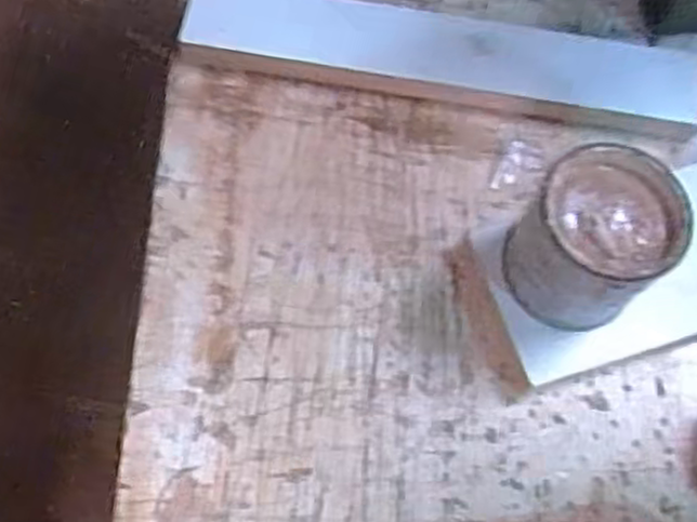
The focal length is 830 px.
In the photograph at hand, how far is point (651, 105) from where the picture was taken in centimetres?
46.1

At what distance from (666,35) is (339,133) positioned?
20.4cm

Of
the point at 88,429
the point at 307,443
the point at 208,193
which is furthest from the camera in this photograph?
the point at 88,429

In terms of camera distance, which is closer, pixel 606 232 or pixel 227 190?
pixel 606 232

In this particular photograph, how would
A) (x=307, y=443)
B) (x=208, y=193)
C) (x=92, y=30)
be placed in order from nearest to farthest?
(x=307, y=443) < (x=208, y=193) < (x=92, y=30)

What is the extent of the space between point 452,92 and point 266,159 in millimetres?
111

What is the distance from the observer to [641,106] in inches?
18.11

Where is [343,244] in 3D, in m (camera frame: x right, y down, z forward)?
(-0.003, -0.009, 0.434)

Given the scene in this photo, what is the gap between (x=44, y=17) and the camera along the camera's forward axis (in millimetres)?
1474

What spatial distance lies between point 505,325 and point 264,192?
0.470 feet

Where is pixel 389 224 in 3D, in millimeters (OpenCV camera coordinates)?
(22, -20, 439)

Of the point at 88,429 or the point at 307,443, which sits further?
the point at 88,429

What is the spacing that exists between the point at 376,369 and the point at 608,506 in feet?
0.41

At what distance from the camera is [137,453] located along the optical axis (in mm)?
388

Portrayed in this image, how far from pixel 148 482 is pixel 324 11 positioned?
27.2 cm

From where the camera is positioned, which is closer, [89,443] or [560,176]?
[560,176]

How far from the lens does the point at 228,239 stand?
43.0 centimetres

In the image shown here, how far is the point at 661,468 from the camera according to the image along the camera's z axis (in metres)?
0.40

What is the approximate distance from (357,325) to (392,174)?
0.287ft

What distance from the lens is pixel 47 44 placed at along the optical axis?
1.48m

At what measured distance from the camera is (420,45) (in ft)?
1.55

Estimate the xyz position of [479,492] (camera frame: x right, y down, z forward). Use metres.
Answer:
(0.062, 0.109, 0.392)

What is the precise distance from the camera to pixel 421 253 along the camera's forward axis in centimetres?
43.5
